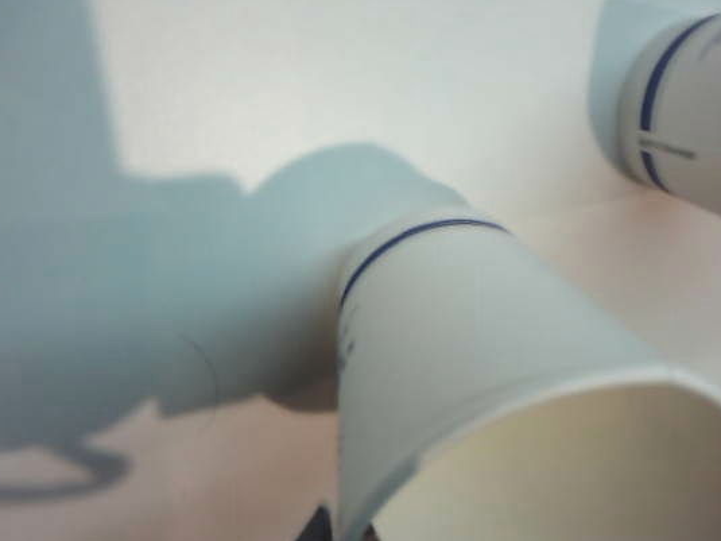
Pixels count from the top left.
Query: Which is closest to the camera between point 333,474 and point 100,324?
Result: Point 100,324
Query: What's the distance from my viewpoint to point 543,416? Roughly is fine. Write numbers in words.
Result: Five inches
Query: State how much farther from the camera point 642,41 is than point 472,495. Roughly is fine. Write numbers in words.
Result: Two inches
